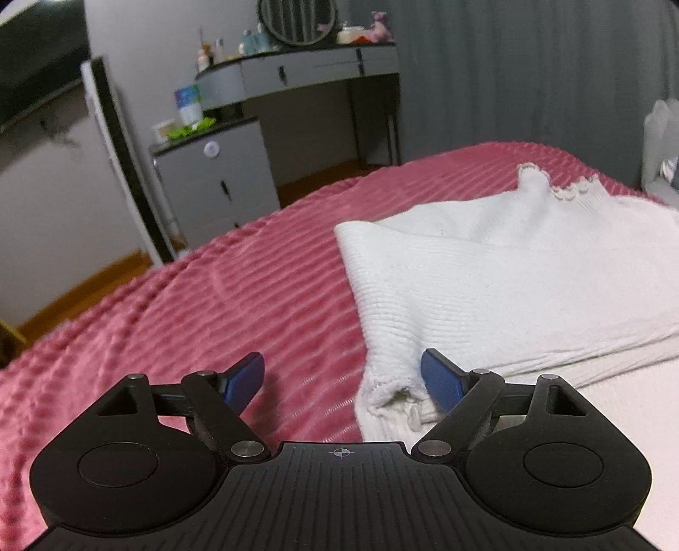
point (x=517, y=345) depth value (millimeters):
154
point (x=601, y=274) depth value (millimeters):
182
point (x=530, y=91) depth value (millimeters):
820
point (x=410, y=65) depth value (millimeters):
1171
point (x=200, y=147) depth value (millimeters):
933
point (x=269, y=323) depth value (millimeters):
195
